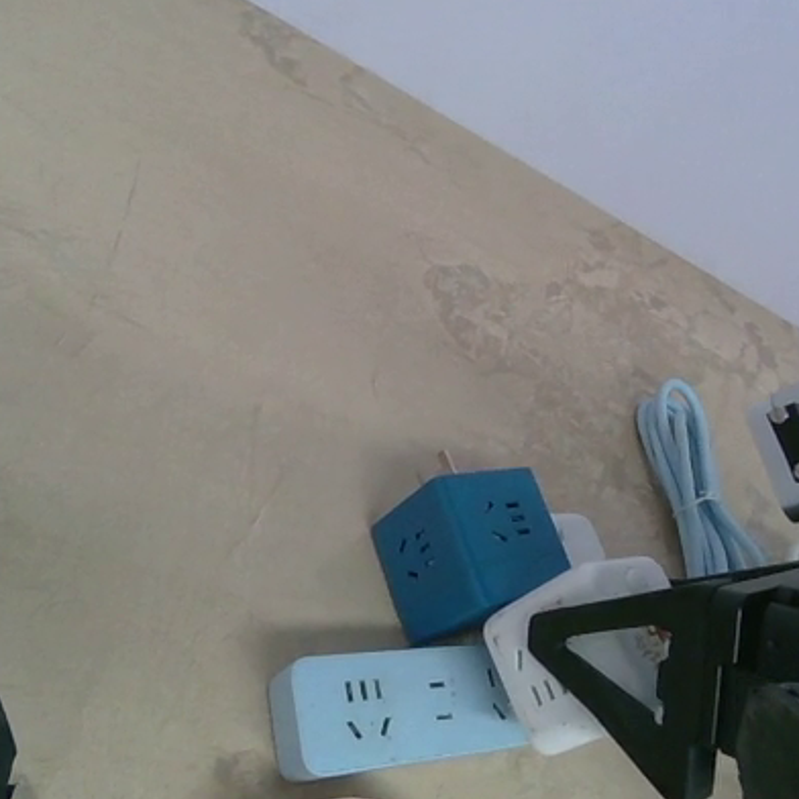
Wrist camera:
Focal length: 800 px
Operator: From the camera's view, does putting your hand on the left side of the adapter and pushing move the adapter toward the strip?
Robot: No
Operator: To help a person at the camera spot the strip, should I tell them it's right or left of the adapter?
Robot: Left
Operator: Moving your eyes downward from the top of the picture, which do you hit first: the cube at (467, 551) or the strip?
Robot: The cube
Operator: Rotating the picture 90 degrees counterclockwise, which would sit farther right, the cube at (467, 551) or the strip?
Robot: The strip
